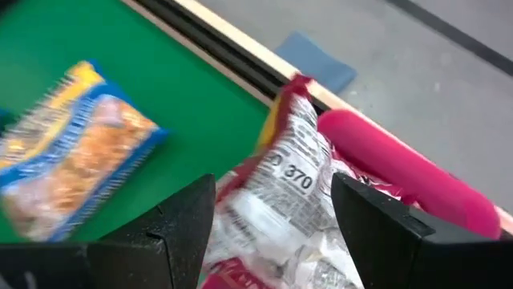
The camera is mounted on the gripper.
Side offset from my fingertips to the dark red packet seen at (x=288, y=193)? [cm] Right by 0.4 centimeters.
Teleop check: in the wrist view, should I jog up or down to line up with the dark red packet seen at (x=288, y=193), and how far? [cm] Down by 0.5 centimeters.
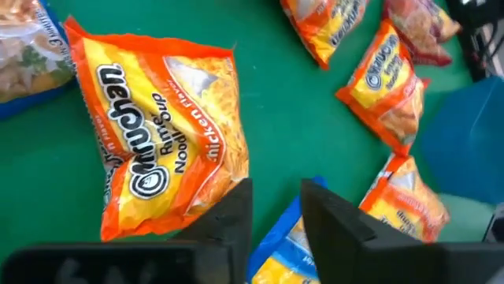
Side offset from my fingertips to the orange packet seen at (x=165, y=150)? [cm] Left by 6.5 centimeters.
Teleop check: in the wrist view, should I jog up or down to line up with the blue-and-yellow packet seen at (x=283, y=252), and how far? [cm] Down by 9.7 centimeters.
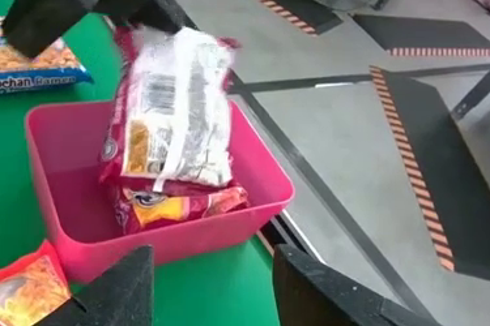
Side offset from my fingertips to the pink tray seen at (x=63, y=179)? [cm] Left by 11.2 centimeters.
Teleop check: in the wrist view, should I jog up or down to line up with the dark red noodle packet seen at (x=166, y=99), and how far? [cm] Up by 1.2 centimeters.
